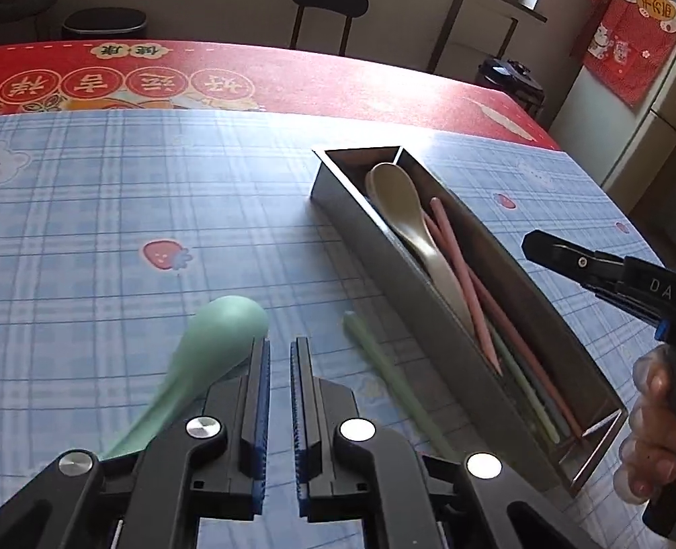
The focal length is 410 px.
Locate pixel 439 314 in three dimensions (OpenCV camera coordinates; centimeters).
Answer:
(5.9, 2.4, 23.6)

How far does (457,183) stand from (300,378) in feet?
1.19

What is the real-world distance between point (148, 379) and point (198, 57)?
1.386ft

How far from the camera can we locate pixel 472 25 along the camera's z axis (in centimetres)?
138.1

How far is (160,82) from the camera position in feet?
1.24

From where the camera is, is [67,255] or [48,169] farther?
[48,169]

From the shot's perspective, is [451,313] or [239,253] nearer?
[451,313]

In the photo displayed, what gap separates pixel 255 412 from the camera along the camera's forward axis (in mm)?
87

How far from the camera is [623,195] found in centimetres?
163.1

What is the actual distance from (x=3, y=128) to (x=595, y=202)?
2.460ft

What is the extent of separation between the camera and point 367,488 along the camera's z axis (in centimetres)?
7.2

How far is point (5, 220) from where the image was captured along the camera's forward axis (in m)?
0.21

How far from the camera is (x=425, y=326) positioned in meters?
0.25

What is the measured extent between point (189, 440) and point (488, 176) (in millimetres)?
460

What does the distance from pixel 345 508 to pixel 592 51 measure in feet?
6.97

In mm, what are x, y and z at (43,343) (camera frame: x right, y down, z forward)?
(-150, 39, 173)

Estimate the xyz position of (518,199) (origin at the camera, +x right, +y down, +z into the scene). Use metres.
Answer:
(0.213, -0.083, 0.446)

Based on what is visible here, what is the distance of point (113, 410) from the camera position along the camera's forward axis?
16.9 centimetres

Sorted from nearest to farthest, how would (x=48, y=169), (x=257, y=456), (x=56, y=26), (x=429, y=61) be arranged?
1. (x=257, y=456)
2. (x=48, y=169)
3. (x=56, y=26)
4. (x=429, y=61)

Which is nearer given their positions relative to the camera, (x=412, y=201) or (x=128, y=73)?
(x=412, y=201)

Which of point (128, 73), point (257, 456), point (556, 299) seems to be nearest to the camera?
point (257, 456)

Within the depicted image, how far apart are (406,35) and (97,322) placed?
4.927 ft

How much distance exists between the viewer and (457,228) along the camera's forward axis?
12.40 inches
